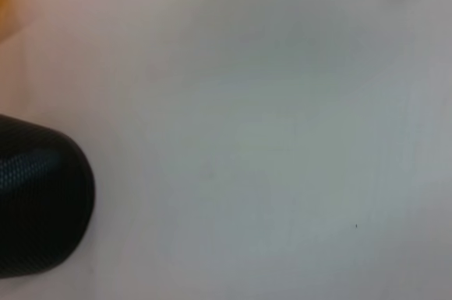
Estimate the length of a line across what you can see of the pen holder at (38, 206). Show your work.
Physical size ≈ 6.9 cm
Opposite edges: (47, 128), (47, 270)
Size in pixels = 270 − 128 = 142 px
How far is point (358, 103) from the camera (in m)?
0.21
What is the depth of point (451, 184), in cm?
19.7
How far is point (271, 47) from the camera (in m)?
0.23
